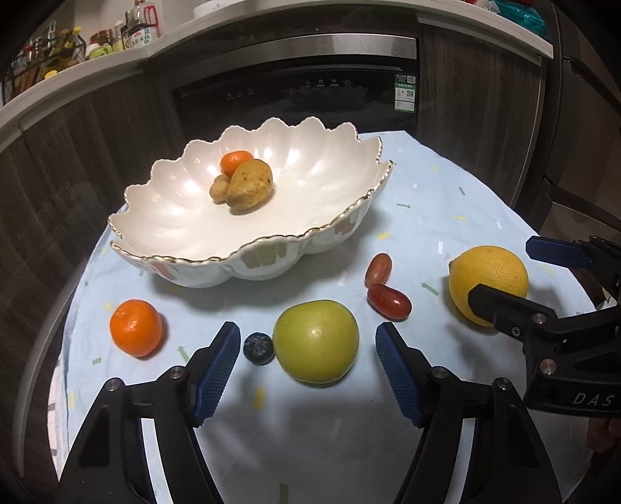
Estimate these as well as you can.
Looking at this photo, what's the depth of the green apple at (316, 349)?
a: 11 centimetres b: 1 centimetre c: 3 centimetres d: 5 centimetres
a: 11 centimetres
The tangerine at (136, 328) — depth?
a: 9 centimetres b: 13 centimetres c: 20 centimetres
b: 13 centimetres
How much more distant than the white scalloped bowl at (248, 248) is the yellow-brown fruit at (250, 186)?
a: 21 centimetres b: 12 centimetres
b: 12 centimetres
From where this photo was taken, how far away is the blueberry at (257, 347)?
a: 9 centimetres b: 14 centimetres c: 6 centimetres
b: 14 centimetres
the surface at (193, 117) further from lens than the surface at (144, 395)
a: Yes b: No
a: Yes
the depth at the surface at (339, 458)?
a: 2 centimetres b: 10 centimetres c: 5 centimetres
b: 10 centimetres
Not the pixel distance, the real one: how far is the green apple at (316, 349) from the yellow-brown fruit at (250, 186)?
a: 7 centimetres b: 18 centimetres c: 11 centimetres d: 30 centimetres
b: 18 centimetres
distance the blueberry at (257, 347) and the tangerine at (136, 328)
a: 15 centimetres b: 9 centimetres c: 25 centimetres
b: 9 centimetres
